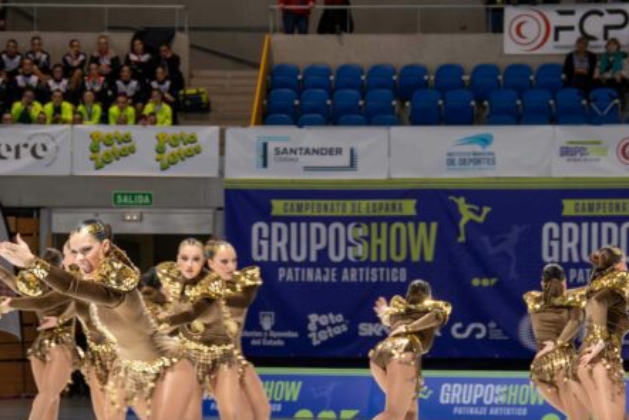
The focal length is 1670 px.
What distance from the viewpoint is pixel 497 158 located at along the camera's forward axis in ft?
86.1

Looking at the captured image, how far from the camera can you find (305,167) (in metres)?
26.8

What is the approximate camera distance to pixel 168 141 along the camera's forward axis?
27.0 meters

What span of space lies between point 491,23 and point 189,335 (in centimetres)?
1754

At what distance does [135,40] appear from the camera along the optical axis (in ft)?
94.4

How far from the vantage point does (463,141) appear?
86.4 ft

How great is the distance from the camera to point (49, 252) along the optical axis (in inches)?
653

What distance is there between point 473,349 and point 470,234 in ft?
6.03

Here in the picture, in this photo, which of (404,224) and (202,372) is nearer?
(202,372)

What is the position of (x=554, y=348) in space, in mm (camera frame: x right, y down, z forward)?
(1982, 1140, 13757)

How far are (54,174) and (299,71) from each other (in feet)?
16.2

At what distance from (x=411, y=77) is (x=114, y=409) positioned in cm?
1796

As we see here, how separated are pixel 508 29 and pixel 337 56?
3071mm

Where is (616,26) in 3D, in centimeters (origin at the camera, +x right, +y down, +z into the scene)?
(509, -309, 2824)

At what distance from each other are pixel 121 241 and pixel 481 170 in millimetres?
8196

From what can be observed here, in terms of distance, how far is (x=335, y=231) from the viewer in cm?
2698

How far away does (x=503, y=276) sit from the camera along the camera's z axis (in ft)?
86.9

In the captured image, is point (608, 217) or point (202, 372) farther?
point (608, 217)

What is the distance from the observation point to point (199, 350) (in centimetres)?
1289

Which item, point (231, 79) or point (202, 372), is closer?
point (202, 372)

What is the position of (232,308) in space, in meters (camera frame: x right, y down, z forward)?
(-0.64, 0.77, 13.12)
